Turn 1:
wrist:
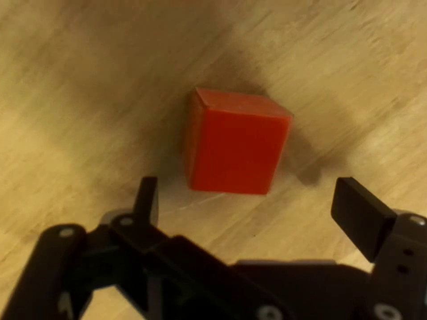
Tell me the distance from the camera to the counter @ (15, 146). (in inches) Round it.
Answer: roughly 5 in
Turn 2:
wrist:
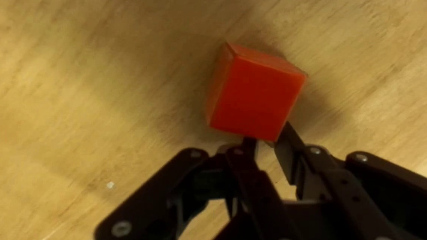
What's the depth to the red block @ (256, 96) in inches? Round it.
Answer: roughly 5 in
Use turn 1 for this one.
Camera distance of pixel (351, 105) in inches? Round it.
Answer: roughly 7 in
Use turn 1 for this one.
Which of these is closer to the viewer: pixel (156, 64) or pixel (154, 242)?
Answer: pixel (154, 242)
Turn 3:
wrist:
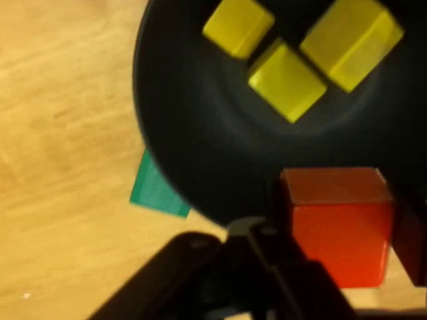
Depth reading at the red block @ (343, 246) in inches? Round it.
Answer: roughly 6 in
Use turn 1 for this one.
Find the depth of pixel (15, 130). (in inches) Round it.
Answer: roughly 5 in
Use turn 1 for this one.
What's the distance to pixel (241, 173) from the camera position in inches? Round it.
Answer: roughly 5 in
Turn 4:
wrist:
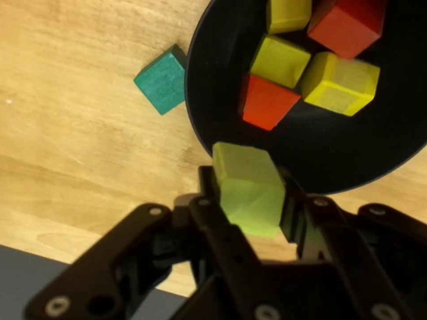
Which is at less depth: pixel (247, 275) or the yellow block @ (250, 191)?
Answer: pixel (247, 275)
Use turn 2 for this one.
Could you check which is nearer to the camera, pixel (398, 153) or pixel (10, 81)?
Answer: pixel (10, 81)
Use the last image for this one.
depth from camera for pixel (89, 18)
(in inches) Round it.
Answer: roughly 10 in
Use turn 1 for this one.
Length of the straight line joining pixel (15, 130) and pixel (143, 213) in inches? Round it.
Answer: roughly 3 in
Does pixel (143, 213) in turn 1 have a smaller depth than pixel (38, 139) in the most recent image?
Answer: yes
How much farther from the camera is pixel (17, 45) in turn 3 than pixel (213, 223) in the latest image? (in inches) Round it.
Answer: 6 in
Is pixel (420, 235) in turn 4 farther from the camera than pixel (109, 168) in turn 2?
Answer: no
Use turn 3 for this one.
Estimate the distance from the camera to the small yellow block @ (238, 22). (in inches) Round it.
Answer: roughly 9 in
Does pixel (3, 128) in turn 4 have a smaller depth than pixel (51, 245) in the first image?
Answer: no
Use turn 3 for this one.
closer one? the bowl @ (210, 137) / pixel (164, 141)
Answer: pixel (164, 141)
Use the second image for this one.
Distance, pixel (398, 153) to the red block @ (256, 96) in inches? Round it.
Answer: roughly 6 in
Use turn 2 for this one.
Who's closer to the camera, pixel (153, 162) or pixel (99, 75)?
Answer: pixel (99, 75)
